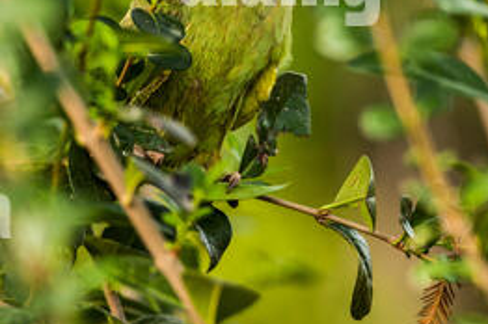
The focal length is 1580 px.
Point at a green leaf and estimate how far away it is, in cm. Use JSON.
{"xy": [362, 270], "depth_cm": 64.7}
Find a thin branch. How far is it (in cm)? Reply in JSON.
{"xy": [127, 202], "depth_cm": 55.4}
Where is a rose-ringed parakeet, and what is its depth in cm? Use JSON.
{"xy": [239, 21], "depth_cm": 82.1}
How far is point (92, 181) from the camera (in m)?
0.601
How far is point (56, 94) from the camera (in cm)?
54.8
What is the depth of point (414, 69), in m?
0.673
